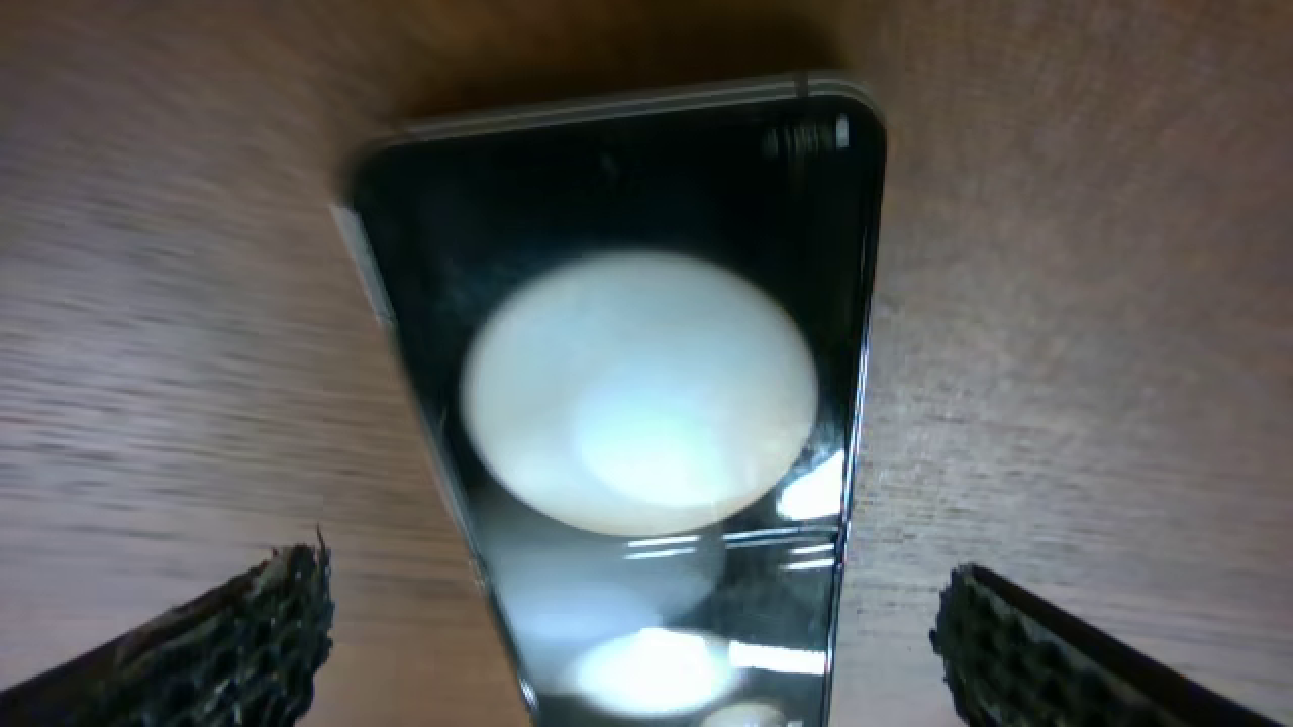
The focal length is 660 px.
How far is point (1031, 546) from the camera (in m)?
0.143
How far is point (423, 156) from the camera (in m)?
0.086
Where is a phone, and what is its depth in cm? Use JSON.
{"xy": [613, 245], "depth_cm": 9.2}
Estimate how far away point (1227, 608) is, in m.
0.156
